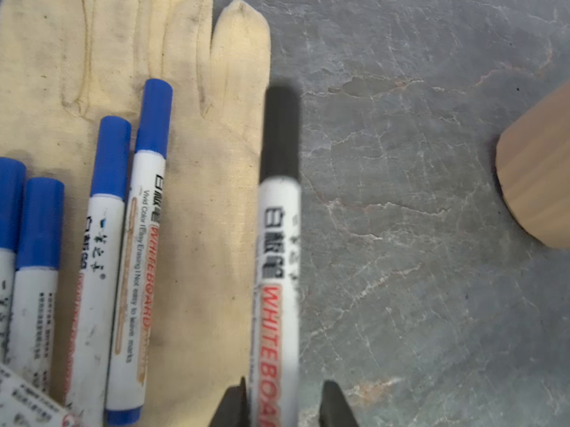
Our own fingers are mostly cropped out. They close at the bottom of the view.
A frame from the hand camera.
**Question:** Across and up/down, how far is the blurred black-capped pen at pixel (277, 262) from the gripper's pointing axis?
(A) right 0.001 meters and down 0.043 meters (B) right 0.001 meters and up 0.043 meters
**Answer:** B

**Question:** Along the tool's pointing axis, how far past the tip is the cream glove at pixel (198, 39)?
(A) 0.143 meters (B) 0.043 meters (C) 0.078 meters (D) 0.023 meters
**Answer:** A

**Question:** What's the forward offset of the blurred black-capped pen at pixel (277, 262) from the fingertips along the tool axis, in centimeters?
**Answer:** 0.7 centimeters.

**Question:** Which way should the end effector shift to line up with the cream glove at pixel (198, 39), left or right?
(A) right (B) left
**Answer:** B

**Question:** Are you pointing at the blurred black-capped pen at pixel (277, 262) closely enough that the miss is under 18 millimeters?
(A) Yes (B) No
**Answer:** B

